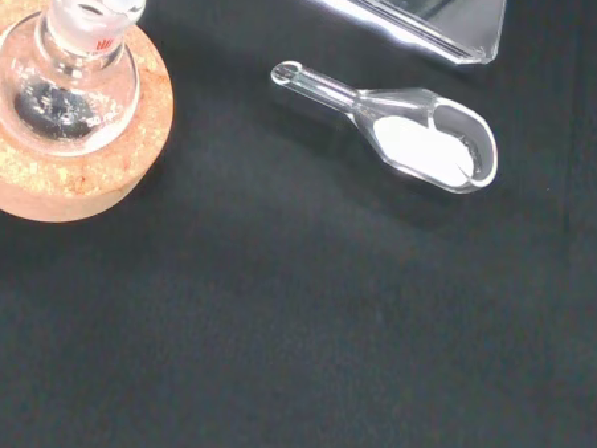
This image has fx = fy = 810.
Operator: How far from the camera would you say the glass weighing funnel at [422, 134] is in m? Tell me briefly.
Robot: 0.347 meters or so.
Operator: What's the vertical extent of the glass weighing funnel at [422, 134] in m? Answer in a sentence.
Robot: Its top is 0.026 meters up.
